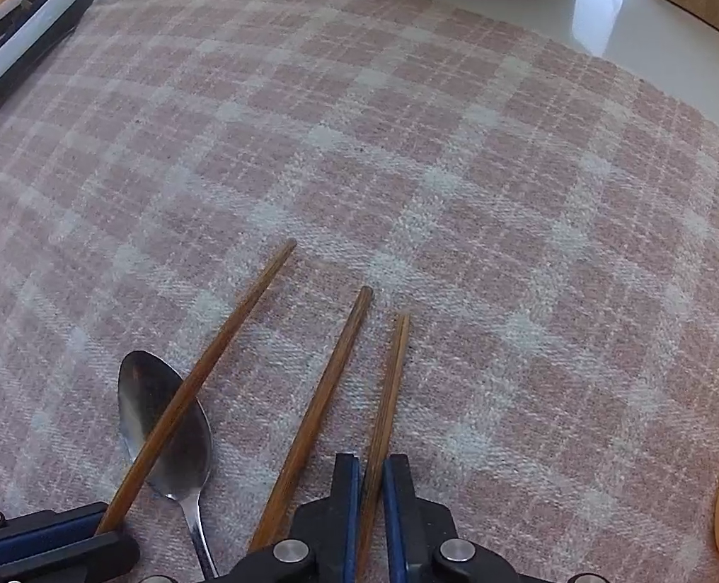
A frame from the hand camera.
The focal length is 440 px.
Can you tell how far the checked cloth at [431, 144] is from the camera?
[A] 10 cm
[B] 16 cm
B
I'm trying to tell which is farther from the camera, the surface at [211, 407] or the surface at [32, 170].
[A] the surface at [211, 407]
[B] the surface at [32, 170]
B
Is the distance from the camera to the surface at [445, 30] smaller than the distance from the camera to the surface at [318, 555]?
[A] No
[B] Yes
A
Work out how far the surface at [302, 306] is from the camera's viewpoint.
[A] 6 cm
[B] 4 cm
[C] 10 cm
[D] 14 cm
D
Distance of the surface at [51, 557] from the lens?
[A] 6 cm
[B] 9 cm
B
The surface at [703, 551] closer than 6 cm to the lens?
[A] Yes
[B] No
B
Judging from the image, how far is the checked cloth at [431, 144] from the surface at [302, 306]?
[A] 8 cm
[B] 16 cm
A
